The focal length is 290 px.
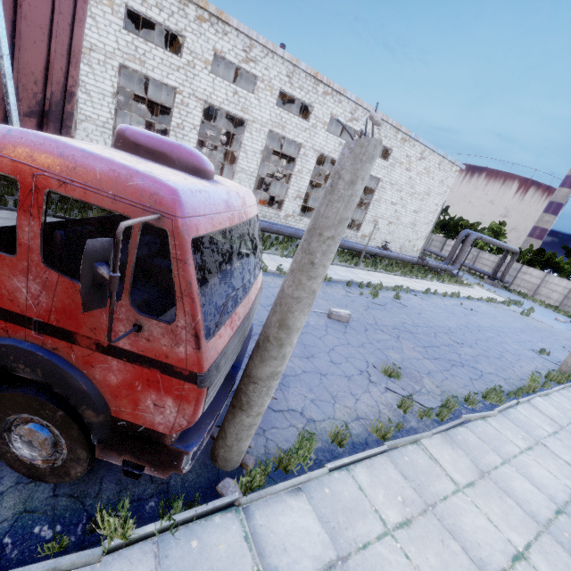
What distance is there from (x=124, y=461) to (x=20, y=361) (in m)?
1.41

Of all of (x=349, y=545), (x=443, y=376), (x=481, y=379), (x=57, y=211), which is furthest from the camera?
(x=57, y=211)

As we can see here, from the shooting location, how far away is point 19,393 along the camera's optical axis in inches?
114

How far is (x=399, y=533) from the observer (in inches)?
161

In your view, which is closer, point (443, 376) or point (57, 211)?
point (443, 376)

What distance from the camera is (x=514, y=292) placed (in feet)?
125

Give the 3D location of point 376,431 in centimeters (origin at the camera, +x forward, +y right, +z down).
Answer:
(573, 182, 293)

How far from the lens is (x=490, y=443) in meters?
6.65

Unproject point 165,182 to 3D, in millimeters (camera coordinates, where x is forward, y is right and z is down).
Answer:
(2156, -906, -778)

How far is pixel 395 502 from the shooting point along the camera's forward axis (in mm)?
4516

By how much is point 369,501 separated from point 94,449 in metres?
3.93

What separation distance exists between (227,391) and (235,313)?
44.7 inches

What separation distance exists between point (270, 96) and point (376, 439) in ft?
67.6

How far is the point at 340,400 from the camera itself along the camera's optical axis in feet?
21.0

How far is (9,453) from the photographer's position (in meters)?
3.19

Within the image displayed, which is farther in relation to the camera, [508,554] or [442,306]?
[442,306]

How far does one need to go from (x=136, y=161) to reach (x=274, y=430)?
4613 mm

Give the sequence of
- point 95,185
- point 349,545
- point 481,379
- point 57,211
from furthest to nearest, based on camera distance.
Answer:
point 57,211 > point 481,379 > point 349,545 > point 95,185

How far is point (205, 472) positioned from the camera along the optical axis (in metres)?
4.03

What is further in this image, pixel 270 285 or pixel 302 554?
pixel 270 285

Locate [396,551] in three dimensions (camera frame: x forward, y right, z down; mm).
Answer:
(3854, 1499, 3595)

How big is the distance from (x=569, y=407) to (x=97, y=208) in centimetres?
1985

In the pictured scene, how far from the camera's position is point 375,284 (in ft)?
55.6
